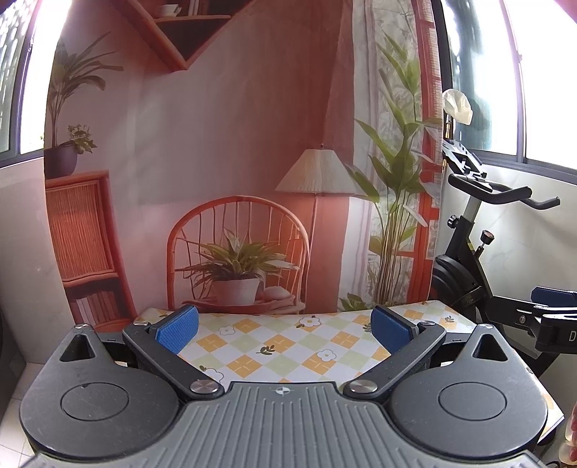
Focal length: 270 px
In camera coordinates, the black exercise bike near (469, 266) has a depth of eight hundred fifty-four millimetres.
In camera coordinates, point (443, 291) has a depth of nine hundred sixty-seven millimetres.
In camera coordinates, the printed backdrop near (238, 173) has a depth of six hundred fifty-six millimetres.
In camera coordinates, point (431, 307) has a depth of seven hundred forty-six millimetres.
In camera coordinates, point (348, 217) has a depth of seven hundred ninety-three millimetres.
